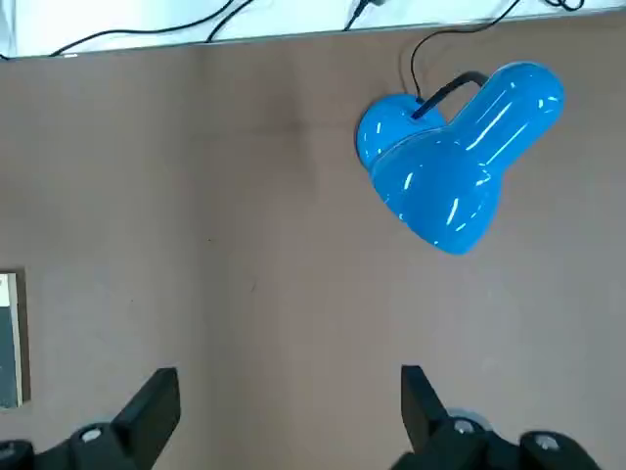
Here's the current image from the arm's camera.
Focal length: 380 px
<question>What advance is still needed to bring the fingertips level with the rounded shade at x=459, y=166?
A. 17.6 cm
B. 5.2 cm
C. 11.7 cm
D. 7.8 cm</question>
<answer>C</answer>
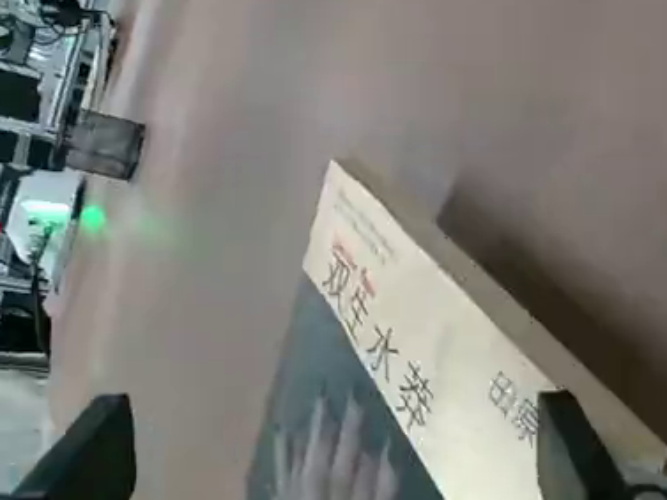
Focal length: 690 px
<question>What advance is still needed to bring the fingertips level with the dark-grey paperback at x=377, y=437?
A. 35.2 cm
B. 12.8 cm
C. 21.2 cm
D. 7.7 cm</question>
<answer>D</answer>
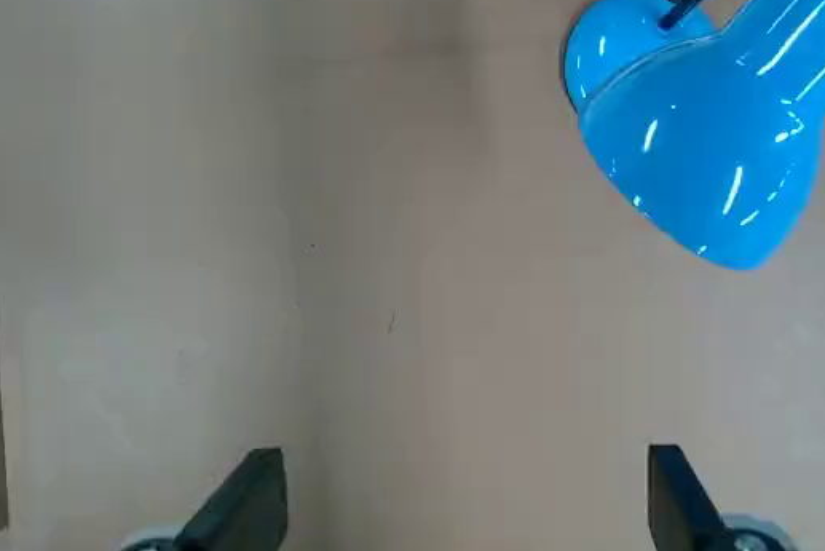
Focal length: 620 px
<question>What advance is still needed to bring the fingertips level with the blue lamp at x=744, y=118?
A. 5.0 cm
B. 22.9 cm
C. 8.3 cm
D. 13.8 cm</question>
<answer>C</answer>
